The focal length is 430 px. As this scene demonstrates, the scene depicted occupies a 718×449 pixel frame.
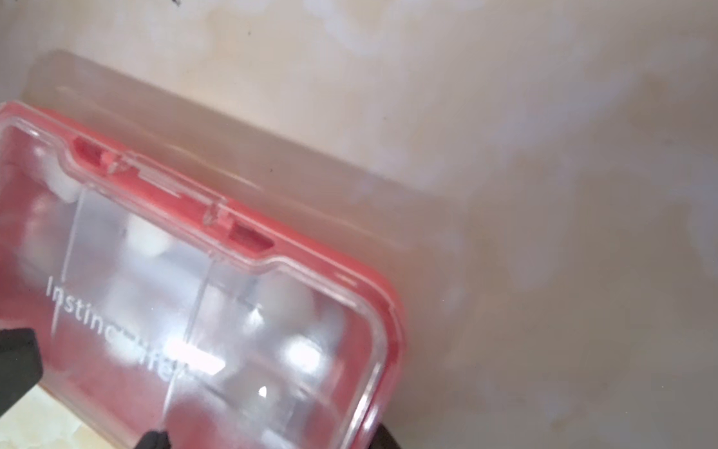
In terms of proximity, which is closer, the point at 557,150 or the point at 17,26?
the point at 557,150

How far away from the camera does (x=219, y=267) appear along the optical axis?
9.3 cm

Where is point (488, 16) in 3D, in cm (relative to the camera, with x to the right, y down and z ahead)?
(2.4, -3.7, 8.9)

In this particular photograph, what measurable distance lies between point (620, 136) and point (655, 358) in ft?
0.126

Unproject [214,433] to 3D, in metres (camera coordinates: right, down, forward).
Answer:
(-0.034, 0.046, 0.098)

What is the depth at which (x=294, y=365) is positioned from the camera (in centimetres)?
9.2

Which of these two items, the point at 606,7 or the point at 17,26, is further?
the point at 17,26

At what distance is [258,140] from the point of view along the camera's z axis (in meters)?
0.102

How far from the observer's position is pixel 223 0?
0.324 feet

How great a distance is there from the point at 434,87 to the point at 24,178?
0.106m

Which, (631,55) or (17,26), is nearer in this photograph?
(631,55)

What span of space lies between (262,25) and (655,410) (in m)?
0.107

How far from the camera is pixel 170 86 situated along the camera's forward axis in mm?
105

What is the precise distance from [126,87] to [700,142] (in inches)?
4.86

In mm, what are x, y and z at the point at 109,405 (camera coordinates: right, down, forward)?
(-65, 44, 103)

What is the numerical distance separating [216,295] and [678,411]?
0.296 feet

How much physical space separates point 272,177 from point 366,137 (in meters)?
0.024

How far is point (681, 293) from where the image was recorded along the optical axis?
0.298 feet

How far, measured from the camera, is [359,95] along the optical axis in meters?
0.096

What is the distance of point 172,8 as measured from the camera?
102 millimetres

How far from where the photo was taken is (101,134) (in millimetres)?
111
